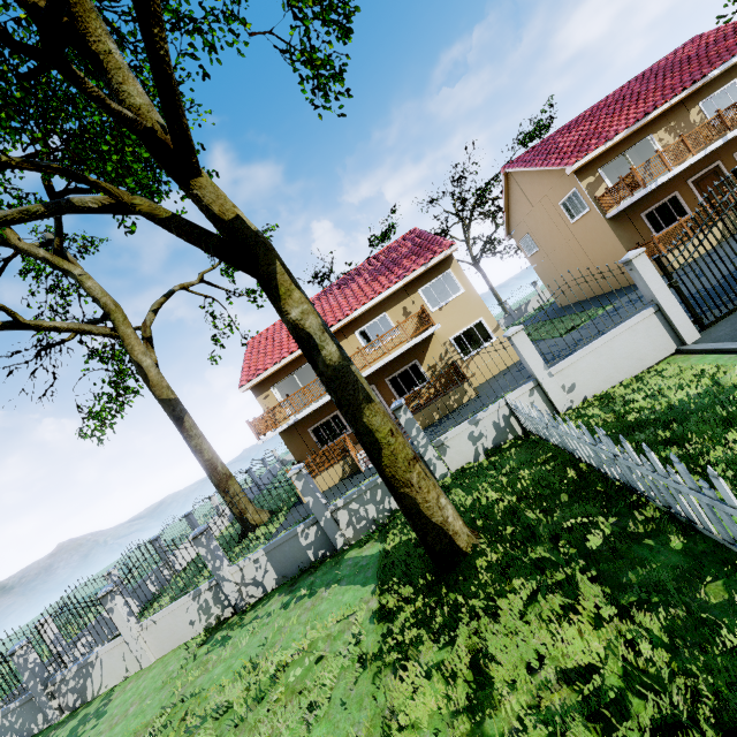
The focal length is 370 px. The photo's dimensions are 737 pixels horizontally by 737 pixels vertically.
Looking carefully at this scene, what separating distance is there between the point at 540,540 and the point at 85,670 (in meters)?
13.1

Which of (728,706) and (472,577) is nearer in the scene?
(728,706)

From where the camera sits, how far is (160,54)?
531 cm

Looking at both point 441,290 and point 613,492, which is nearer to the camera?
point 613,492

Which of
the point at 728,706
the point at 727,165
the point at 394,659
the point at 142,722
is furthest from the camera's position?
the point at 727,165

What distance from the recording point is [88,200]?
6.31 m

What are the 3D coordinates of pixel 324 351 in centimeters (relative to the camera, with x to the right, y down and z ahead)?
(-73, -27, 604)

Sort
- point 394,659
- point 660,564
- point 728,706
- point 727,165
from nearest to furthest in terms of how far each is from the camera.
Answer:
1. point 728,706
2. point 660,564
3. point 394,659
4. point 727,165

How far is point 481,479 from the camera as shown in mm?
7801

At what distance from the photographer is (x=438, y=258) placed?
18594 mm

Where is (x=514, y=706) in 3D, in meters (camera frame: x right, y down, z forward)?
(1.30, 3.02, 3.29)

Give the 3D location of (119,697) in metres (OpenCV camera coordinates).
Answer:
(-6.14, 8.09, 9.07)

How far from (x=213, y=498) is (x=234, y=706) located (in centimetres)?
2279

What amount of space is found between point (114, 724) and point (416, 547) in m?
7.55

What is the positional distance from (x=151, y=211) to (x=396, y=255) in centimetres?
1686

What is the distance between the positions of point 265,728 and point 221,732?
1.12 meters

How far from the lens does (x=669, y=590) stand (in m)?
3.47

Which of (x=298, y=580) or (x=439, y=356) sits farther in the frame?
(x=439, y=356)

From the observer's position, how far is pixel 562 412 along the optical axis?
29.4 ft

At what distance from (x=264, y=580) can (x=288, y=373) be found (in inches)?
459

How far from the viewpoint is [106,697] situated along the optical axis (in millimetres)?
9625

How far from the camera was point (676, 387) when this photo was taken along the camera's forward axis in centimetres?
715

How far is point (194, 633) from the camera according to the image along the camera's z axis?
396 inches
